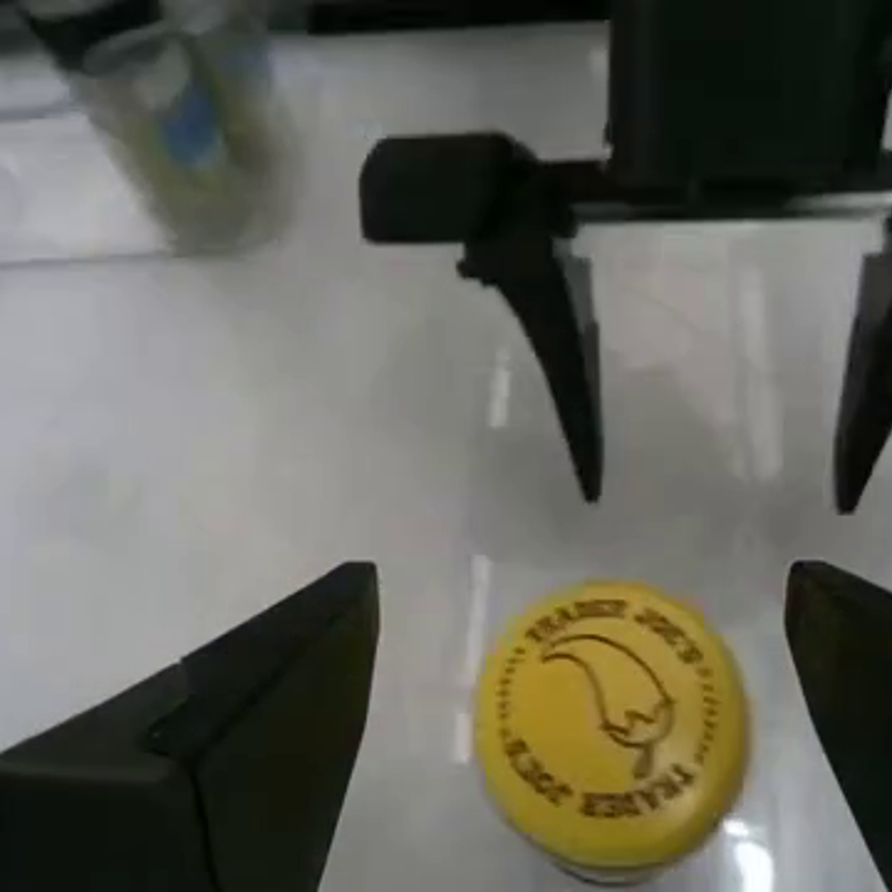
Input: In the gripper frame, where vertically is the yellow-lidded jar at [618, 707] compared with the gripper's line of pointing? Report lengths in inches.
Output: Down 1.1 in.
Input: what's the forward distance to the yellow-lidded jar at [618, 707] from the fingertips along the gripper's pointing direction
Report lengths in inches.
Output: 0.5 in.
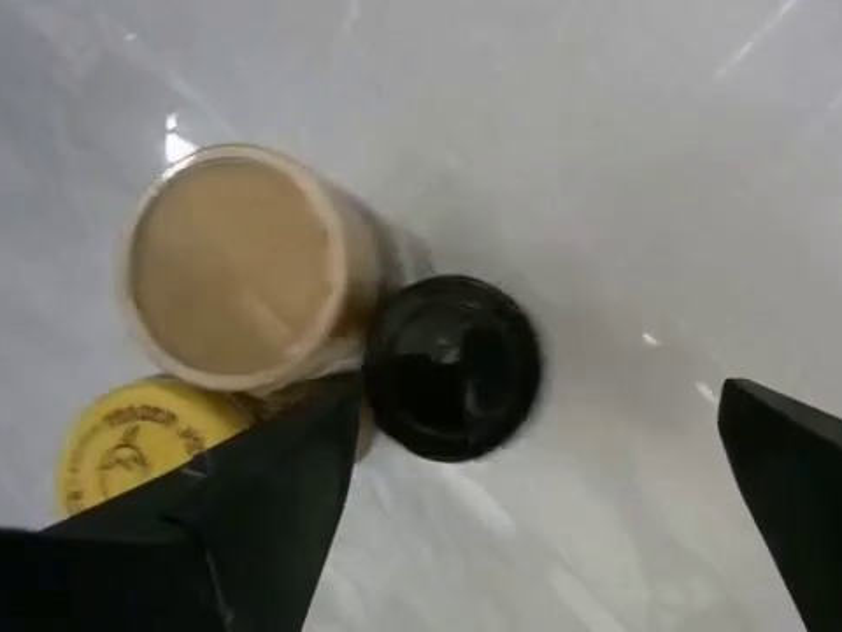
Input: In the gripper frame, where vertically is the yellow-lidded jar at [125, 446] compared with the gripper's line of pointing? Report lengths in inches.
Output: Down 0.9 in.
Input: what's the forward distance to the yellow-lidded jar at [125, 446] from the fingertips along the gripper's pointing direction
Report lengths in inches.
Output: 0.8 in.
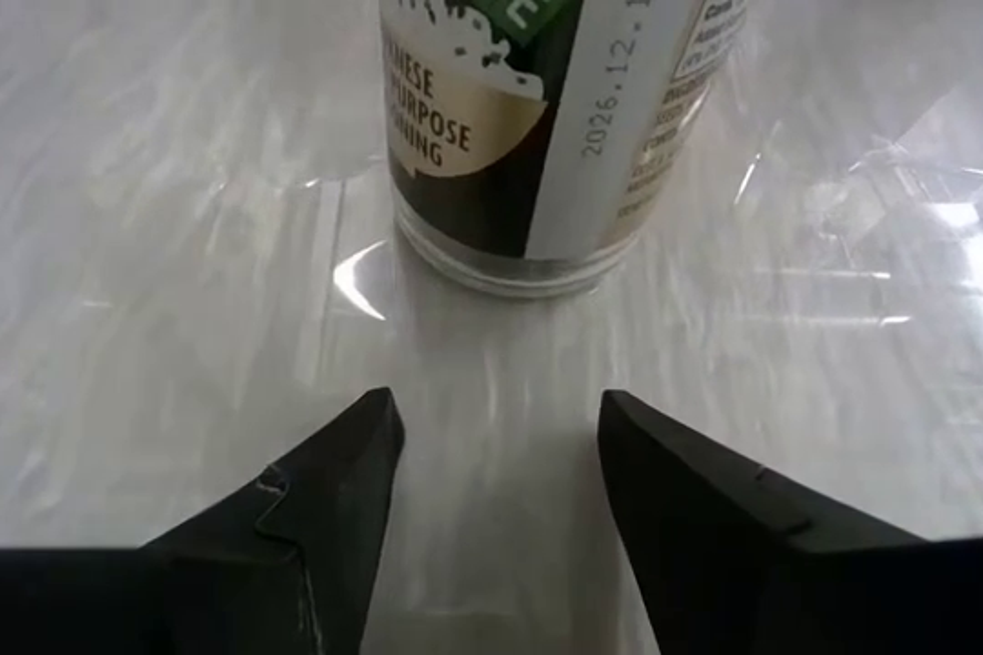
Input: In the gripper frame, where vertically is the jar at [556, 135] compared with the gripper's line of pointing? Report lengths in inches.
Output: Up 2.0 in.
